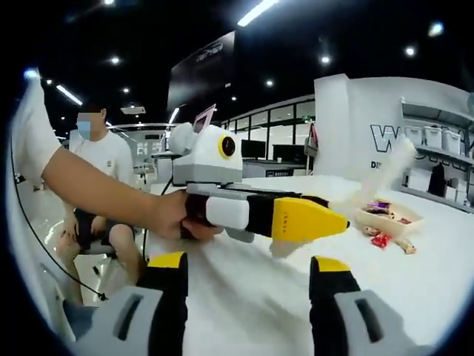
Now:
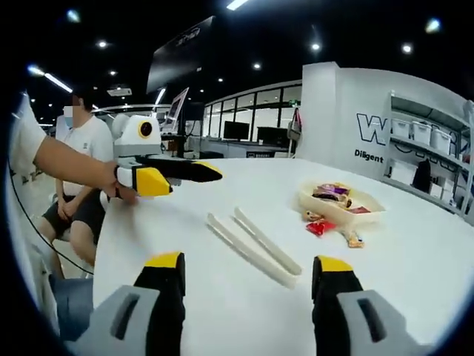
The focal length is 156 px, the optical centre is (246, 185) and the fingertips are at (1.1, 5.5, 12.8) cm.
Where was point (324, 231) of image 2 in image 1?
[386, 242]
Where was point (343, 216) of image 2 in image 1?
[396, 228]
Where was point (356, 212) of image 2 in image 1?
[405, 223]
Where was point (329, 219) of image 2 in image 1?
[385, 232]
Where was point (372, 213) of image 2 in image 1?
[415, 222]
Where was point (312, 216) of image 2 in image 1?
[372, 231]
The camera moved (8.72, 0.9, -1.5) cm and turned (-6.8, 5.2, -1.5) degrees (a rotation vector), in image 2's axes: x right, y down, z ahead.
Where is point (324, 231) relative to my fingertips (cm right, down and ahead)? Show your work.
Match in image 1: (386, 242)
Lens distortion: too large to triangulate
Estimated depth ~ 19.6 cm
Right of the camera ~ 11.1 cm
Down from the camera ~ 6.4 cm
From the fingertips = (right, down, depth) - fingertips = (11.1, 6.4, 19.6) - (1.1, 5.5, 12.8) = (10.0, 0.9, 6.8) cm
Between the fingers? no
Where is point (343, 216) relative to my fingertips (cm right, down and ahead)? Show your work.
Match in image 1: (396, 228)
Lens distortion: too large to triangulate
Estimated depth ~ 20.5 cm
Right of the camera ~ 15.0 cm
Down from the camera ~ 4.8 cm
From the fingertips = (right, down, depth) - fingertips = (15.0, 4.8, 20.5) - (1.1, 5.5, 12.8) = (13.9, -0.7, 7.7) cm
Between the fingers? no
